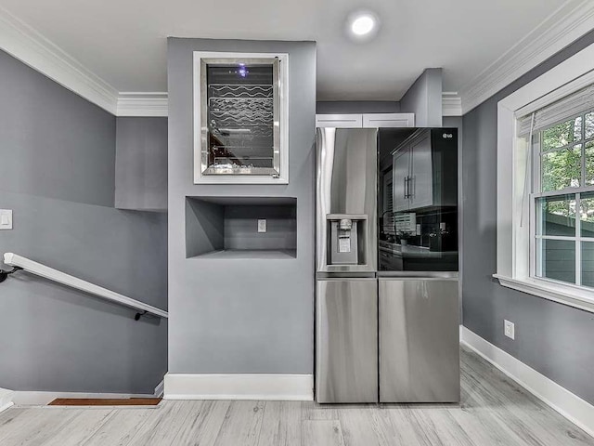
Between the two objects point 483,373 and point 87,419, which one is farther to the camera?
point 483,373

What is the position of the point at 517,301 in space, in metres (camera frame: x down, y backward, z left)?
(0.59, -2.41, -1.65)

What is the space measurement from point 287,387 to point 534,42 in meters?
2.79

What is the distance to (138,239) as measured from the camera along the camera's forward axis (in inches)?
132

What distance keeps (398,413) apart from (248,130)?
205 cm

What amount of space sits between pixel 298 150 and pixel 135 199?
198cm

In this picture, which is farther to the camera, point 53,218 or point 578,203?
point 53,218

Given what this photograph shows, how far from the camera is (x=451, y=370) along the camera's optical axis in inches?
80.8

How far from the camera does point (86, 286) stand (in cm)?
247

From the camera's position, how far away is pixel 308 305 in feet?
7.08

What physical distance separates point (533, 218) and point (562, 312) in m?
0.70

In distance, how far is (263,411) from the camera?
2.00m

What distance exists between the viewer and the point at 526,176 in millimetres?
2406

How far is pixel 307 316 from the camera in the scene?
2158 mm

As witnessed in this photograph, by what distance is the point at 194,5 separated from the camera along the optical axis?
1.81 m

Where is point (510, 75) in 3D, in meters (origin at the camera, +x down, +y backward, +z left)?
(-1.11, -2.45, -1.62)

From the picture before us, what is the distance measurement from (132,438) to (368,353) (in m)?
1.42

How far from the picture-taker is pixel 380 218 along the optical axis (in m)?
2.05

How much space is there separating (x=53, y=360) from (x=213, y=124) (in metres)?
2.09

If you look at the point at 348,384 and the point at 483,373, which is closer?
the point at 348,384

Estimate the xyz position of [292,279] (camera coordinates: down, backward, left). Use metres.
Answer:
(0.38, -2.16, 0.03)
